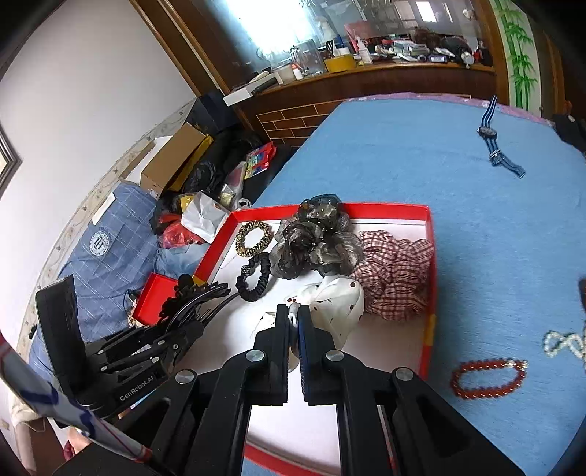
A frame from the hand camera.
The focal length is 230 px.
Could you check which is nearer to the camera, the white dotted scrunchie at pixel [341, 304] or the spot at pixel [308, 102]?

white dotted scrunchie at pixel [341, 304]

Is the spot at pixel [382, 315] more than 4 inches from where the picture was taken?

Yes.

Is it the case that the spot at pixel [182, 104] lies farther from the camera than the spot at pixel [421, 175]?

Yes.

